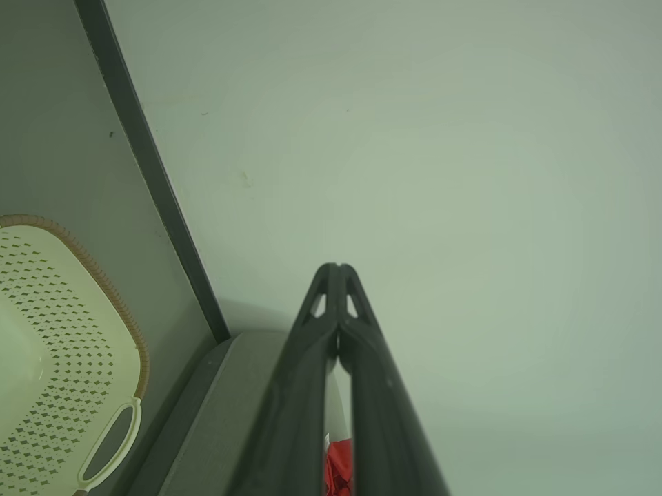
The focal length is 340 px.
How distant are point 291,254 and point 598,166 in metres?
0.559

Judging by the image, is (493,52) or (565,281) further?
(565,281)

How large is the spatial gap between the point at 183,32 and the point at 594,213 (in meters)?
0.729

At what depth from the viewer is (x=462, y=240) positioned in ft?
2.036

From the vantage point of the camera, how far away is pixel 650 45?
0.453 meters

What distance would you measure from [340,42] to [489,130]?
27.4 cm

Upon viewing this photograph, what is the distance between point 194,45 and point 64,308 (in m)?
0.431

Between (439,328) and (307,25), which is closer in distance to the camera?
(307,25)

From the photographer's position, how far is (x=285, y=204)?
2.153ft

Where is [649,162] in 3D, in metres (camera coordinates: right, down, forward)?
(0.493, -0.133, 0.500)

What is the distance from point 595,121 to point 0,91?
82.4 centimetres

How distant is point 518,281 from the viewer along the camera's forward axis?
0.635 meters

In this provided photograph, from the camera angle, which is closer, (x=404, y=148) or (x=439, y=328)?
(x=404, y=148)

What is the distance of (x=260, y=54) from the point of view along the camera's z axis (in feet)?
1.754

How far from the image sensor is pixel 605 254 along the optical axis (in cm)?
57.8

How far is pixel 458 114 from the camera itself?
1.793ft

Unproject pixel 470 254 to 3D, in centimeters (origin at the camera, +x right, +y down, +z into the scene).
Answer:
(26.4, 1.2, 62.9)

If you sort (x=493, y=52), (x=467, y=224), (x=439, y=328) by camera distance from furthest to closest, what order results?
(x=439, y=328) → (x=467, y=224) → (x=493, y=52)

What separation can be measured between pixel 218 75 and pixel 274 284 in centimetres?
41.9

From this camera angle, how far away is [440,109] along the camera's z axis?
21.53 inches

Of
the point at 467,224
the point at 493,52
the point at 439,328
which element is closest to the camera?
the point at 493,52

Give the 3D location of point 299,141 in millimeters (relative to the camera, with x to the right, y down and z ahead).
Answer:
(-53, -187, 598)

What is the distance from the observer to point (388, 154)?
594 millimetres
